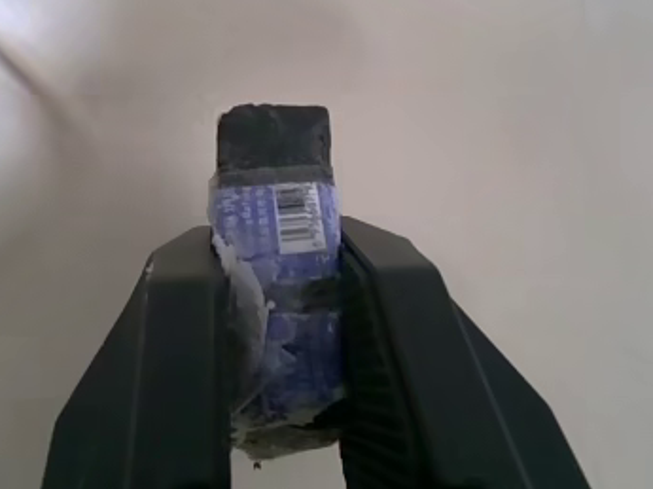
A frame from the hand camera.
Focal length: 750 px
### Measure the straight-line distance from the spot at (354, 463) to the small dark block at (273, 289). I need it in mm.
20

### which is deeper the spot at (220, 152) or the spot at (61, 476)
spot at (220, 152)

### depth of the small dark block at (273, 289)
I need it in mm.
83

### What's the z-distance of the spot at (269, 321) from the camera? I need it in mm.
82

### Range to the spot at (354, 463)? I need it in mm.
79

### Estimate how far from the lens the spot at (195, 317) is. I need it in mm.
69

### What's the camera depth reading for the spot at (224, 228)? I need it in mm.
86

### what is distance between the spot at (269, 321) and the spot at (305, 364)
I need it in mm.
6

